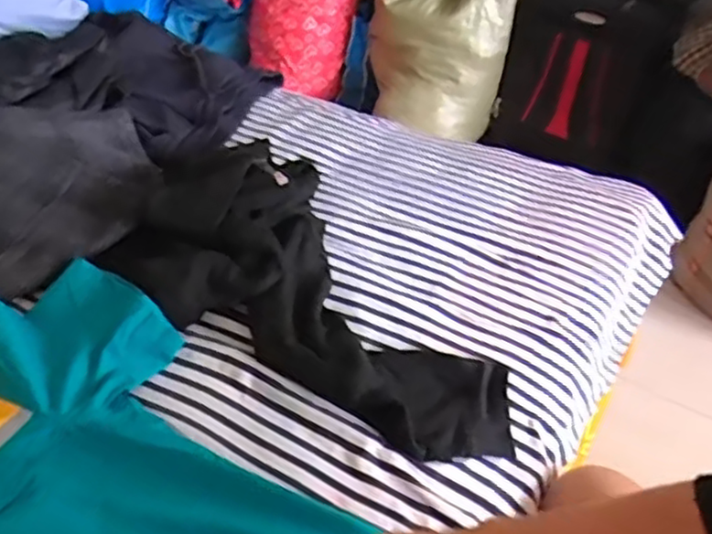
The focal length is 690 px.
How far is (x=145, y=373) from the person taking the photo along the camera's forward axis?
2.323 feet

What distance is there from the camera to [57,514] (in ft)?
1.891

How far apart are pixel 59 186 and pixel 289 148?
0.331m

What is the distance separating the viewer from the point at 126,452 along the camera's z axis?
2.010ft

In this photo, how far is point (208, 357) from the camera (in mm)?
726

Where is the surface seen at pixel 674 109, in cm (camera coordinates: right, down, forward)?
(67.1, -33.4, 144.1)

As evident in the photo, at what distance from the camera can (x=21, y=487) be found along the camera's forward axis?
59.1cm

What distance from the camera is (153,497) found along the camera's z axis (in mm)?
590

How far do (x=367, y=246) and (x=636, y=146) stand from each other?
936 millimetres

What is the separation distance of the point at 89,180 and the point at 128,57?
391mm

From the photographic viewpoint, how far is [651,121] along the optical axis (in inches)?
58.25

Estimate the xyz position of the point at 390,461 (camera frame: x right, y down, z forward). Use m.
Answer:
(0.031, 0.176, 0.647)

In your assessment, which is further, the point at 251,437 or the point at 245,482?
the point at 251,437

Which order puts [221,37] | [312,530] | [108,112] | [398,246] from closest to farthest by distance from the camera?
[312,530]
[398,246]
[108,112]
[221,37]

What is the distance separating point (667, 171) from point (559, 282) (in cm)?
83.1

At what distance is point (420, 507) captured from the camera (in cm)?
61.9

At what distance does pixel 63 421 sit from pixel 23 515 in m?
0.090

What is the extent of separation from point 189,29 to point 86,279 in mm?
1468

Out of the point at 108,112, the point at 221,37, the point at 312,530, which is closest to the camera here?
the point at 312,530

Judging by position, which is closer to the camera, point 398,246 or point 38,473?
point 38,473

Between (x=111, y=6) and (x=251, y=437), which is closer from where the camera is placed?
(x=251, y=437)

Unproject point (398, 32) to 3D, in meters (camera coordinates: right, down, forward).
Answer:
(0.105, -0.584, 1.684)

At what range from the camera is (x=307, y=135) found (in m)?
1.065
